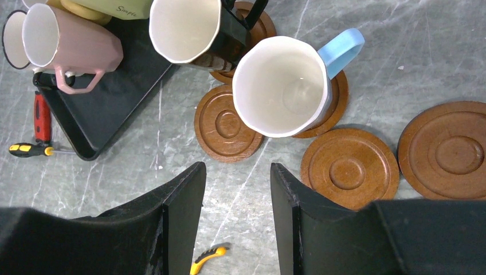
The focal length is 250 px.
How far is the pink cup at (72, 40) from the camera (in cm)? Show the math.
True size ~ 8.8 cm
Edges: (55, 74), (83, 19)
Apparent size = sqrt((83 - 55)**2 + (74 - 19)**2) = 62 px
Distance = focal length * true size / apparent size = 250 * 8.8 / 62 = 35.5 cm
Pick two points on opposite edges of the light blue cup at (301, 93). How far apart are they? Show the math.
True size ~ 7.4 cm
Edges: (295, 39), (305, 130)
Apparent size = sqrt((305 - 295)**2 + (130 - 39)**2) = 92 px
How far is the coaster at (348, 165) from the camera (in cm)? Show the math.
True size ~ 10.7 cm
Edges: (311, 144), (395, 192)
Apparent size = sqrt((395 - 311)**2 + (192 - 144)**2) = 97 px
Distance = focal length * true size / apparent size = 250 * 10.7 / 97 = 27.6 cm
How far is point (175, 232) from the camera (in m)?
0.089
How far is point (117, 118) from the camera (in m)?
0.444
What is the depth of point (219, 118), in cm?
35.9
